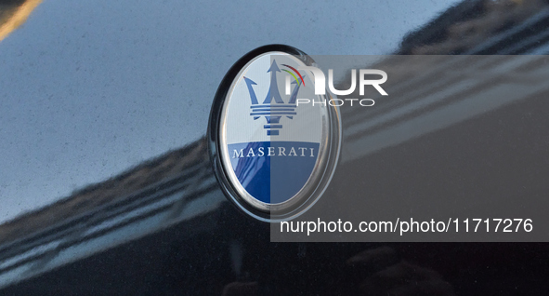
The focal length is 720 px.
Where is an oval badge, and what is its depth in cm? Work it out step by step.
Pixel: (273, 134)
Endpoints: (271, 47), (277, 220)
Size in pixels = √((277 - 271)² + (220 - 47)²) = 173 px
Real size ≈ 8.0 cm
Depth = focal length × real size / size in pixels = 720 × 8.0 / 173 = 33.3 cm
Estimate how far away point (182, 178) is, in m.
0.338
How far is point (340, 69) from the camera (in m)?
0.334
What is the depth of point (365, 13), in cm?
33.8
